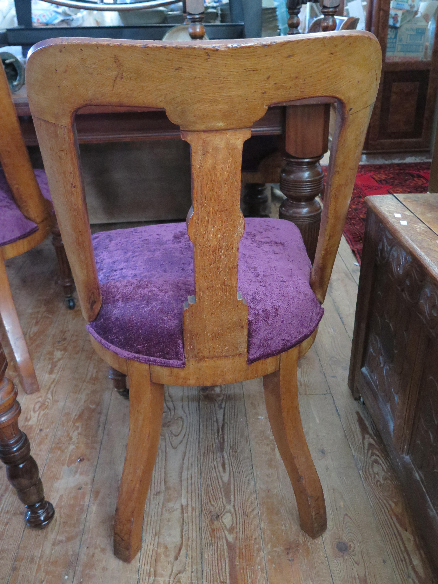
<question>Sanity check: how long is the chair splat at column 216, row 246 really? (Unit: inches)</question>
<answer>approx. 13.4 inches</answer>
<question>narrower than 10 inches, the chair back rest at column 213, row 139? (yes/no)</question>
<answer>no</answer>
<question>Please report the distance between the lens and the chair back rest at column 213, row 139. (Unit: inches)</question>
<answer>approx. 40.2 inches</answer>
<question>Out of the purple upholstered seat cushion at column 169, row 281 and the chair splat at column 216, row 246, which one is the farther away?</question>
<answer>the purple upholstered seat cushion</answer>
